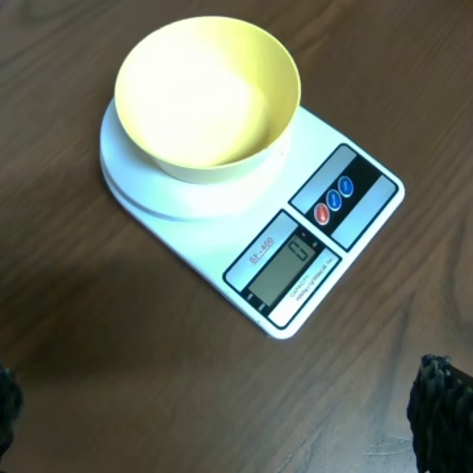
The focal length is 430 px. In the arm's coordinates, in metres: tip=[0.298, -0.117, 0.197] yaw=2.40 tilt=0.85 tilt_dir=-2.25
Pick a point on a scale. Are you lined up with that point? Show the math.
Scale: at (271, 230)
Where the gripper would land if lowered vertically: (233, 404)
Error right in the image ≈ 0.027 m
Error up in the image ≈ 0.114 m
Image right, in the arm's axes = (cos(yaw), sin(yaw)) = (cos(2.40), sin(2.40)) = (-0.737, 0.675)
Image up, in the arm's axes = (-sin(yaw), cos(yaw)) = (-0.675, -0.737)
Move = error right · image right + error up · image up = 0.027 · (-0.737, 0.675) + 0.114 · (-0.675, -0.737) = (-0.097, -0.066) m
Goal = tip + move = (0.298, -0.117) + (-0.097, -0.066) = (0.201, -0.183) m
Distance to move = √((-0.097)² + (-0.066)²) = 0.117 m
Lined up (within 0.02 m)? 0.117 ≥ 0.02, so no
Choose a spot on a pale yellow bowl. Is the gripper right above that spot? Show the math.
Pale yellow bowl: at (206, 86)
Where the gripper would land if lowered vertically: (233, 404)
Error right in the image ≈ -0.019 m
Error up in the image ≈ 0.217 m
Image right, in the arm's axes = (cos(yaw), sin(yaw)) = (cos(2.40), sin(2.40)) = (-0.737, 0.675)
Image up, in the arm's axes = (-sin(yaw), cos(yaw)) = (-0.675, -0.737)
Move = error right · image right + error up · image up = -0.019 · (-0.737, 0.675) + 0.217 · (-0.675, -0.737) = (-0.132, -0.173) m
Goal = tip + move = (0.298, -0.117) + (-0.132, -0.173) = (0.166, -0.290) m
Distance to move = √((-0.132)² + (-0.173)²) = 0.218 m
Lined up (within 0.02 m)? 0.218 ≥ 0.02, so no
